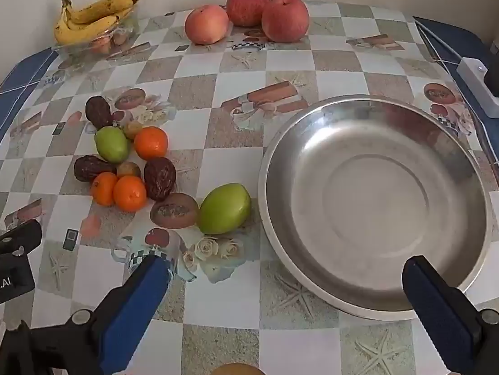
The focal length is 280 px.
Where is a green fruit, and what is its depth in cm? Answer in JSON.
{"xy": [225, 207], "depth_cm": 23.0}
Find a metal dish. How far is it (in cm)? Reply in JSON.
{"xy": [364, 184], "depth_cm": 27.5}
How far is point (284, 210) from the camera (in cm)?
25.1
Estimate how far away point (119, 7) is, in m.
0.373
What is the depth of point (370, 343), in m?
0.195
